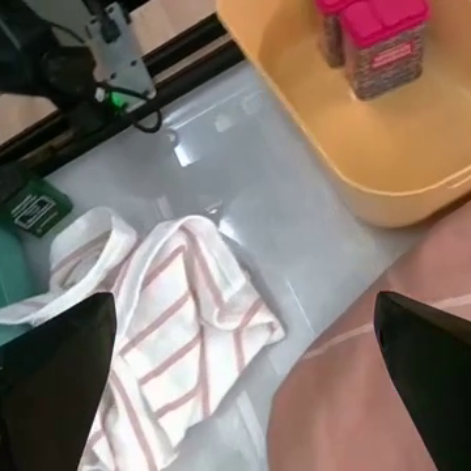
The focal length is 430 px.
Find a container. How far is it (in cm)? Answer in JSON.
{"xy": [382, 24], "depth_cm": 35.4}
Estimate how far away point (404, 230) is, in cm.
37.6
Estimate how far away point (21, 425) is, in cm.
6.4
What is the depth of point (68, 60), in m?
0.428
